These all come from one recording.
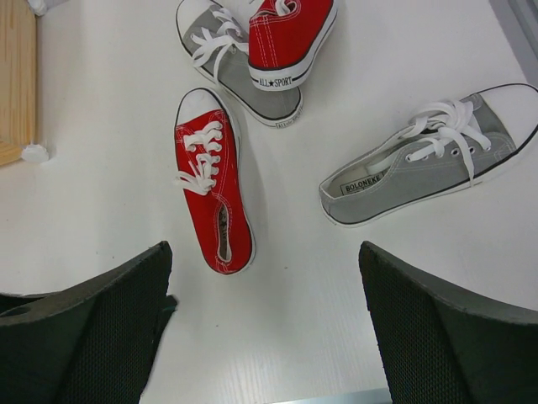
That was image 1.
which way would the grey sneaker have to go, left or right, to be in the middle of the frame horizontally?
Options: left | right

left

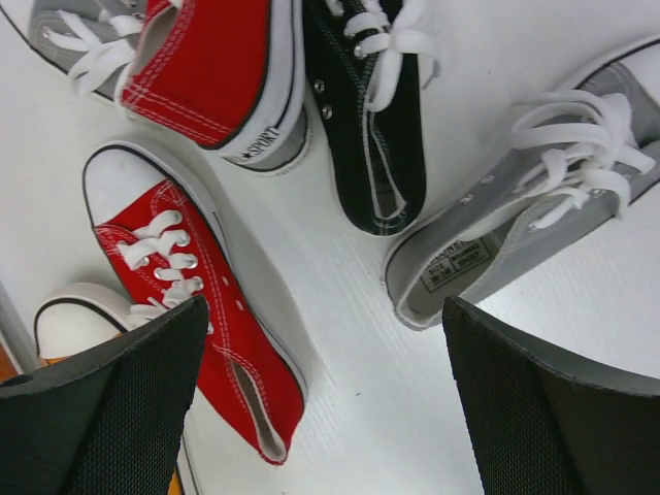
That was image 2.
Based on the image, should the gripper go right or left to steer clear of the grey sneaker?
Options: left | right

right

